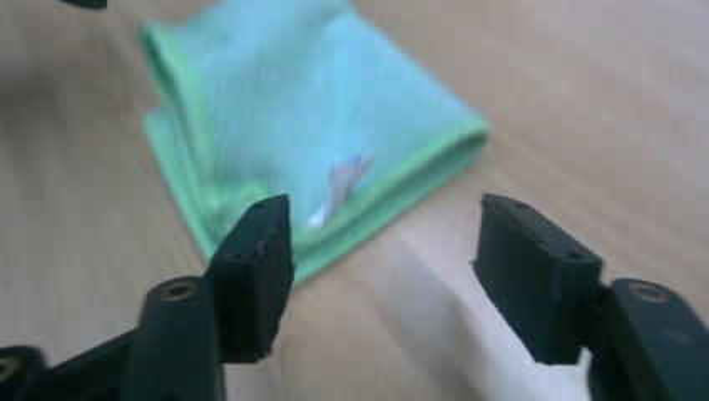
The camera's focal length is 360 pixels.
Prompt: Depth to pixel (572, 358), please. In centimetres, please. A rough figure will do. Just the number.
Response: 7

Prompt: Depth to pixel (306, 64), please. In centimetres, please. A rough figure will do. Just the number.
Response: 18

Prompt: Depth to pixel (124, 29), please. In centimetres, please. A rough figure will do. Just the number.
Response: 26

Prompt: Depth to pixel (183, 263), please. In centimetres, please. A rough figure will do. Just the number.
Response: 16

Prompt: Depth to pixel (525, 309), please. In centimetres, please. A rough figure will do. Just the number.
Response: 8

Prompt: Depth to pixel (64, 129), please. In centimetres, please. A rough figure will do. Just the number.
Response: 21

